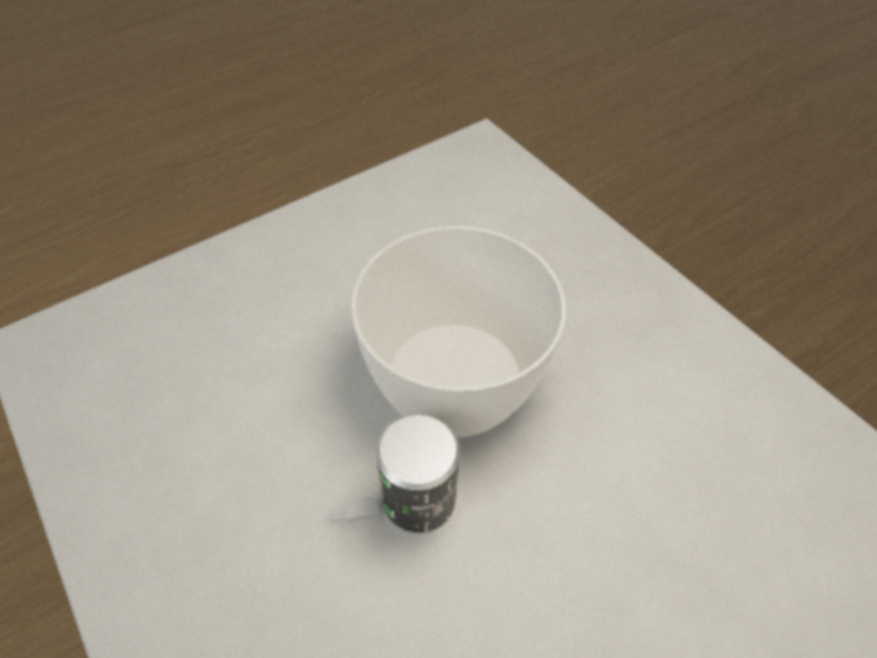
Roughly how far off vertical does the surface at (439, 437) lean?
89°
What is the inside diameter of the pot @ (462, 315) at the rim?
0.20 m
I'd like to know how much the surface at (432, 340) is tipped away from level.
0°
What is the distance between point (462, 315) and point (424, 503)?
0.27 m
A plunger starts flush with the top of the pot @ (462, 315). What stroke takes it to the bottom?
0.13 m
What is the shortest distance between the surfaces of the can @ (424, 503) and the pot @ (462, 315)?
0.01 m
